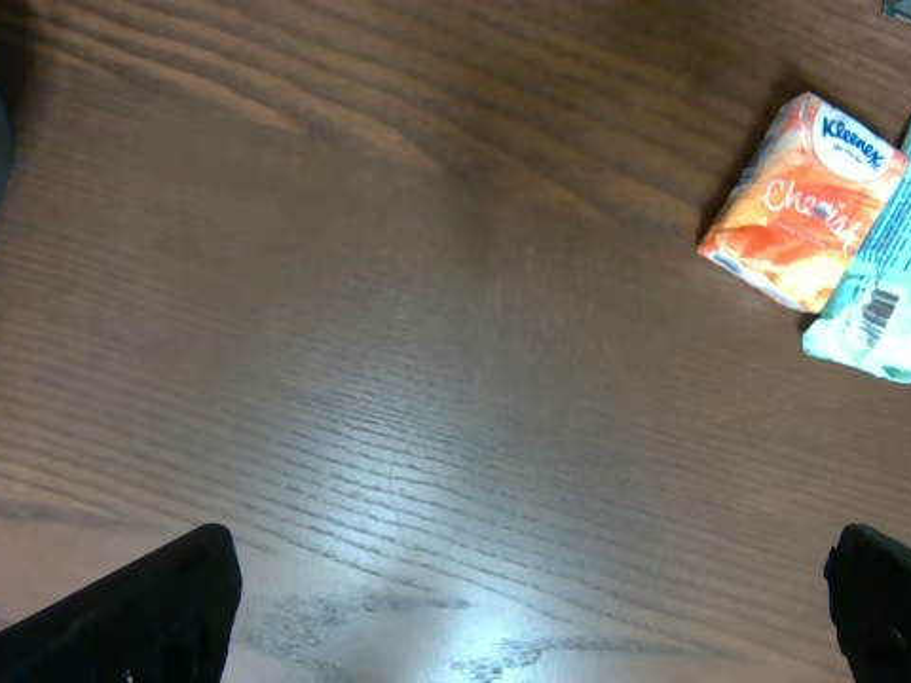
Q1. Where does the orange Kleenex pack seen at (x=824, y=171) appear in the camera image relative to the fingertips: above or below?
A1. Above.

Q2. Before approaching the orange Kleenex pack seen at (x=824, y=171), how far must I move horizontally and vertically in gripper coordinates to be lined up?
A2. 4.6 in to the right / 1.1 in up.

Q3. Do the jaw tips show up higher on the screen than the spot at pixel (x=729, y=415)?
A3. No.

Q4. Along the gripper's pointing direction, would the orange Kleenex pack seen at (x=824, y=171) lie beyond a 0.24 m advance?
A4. No.

